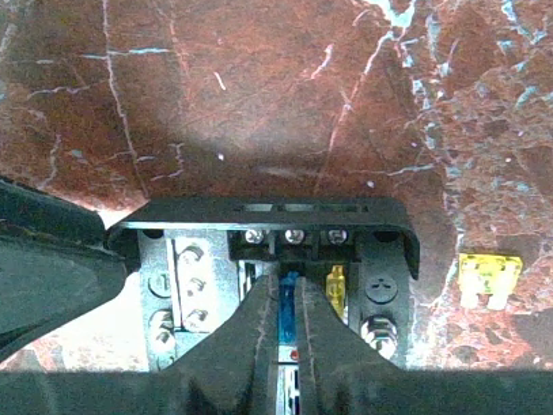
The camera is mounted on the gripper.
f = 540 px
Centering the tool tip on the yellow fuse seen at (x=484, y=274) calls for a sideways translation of 6.7 cm right.
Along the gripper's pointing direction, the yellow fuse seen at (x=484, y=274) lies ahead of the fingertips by 1.5 cm.
